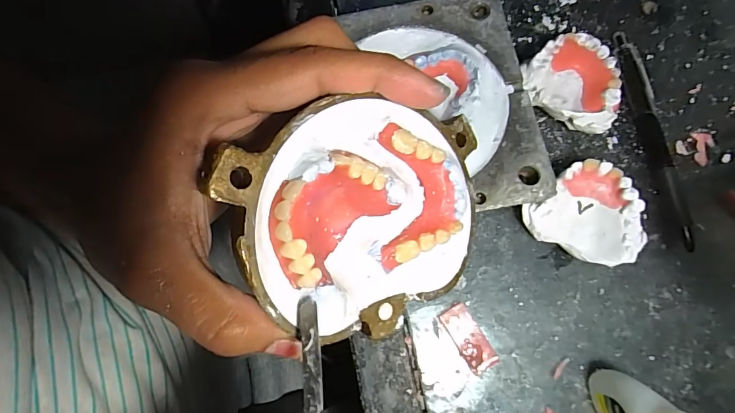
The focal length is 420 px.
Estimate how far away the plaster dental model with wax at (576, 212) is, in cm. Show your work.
Opposite edges: (521, 208), (645, 208)
Real size across the line of sight ≈ 7.3 cm
Size in pixels = 645 − 521 = 124 px
Distance from the camera = focal length × real size / size in pixels = 420 × 7.3 / 124 = 24.7 cm
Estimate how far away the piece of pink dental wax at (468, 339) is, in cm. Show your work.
Opposite edges: (448, 308), (486, 369)
Real size across the line of sight ≈ 4.2 cm
Size in pixels = √((486 − 448)² + (369 − 308)²) = 72 px
Distance from the camera = focal length × real size / size in pixels = 420 × 4.2 / 72 = 24.5 cm
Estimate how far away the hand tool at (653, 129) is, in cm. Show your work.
Opposite edges: (619, 31), (687, 251)
Real size across the line of sight ≈ 14.5 cm
Size in pixels = √((687 − 619)² + (251 − 31)²) = 230 px
Distance from the camera = focal length × real size / size in pixels = 420 × 14.5 / 230 = 26.5 cm
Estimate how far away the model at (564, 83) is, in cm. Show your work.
Opposite edges: (522, 83), (621, 83)
Real size across the line of sight ≈ 6.2 cm
Size in pixels = 621 − 522 = 99 px
Distance from the camera = focal length × real size / size in pixels = 420 × 6.2 / 99 = 26.3 cm
